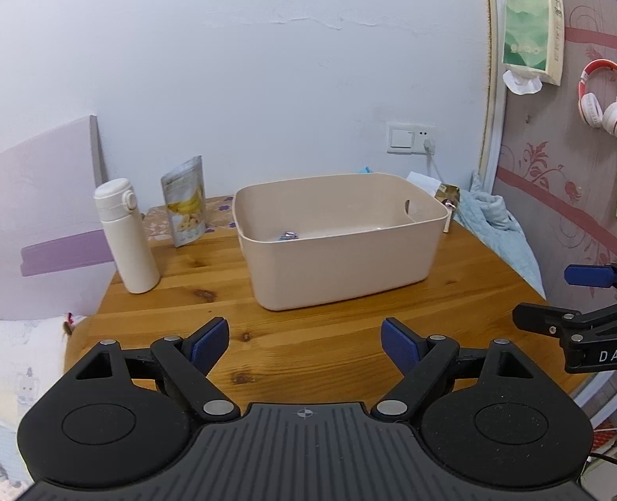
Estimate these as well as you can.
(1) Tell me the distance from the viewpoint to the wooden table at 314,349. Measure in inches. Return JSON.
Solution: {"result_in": 13.3}
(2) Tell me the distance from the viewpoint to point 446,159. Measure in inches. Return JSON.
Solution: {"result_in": 33.8}
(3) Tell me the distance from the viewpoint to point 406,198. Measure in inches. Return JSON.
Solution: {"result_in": 19.6}
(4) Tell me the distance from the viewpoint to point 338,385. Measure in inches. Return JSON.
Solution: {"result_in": 11.6}
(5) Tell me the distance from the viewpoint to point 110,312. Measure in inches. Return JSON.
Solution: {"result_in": 15.0}
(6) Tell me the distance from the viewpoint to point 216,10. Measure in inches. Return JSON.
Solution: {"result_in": 19.7}
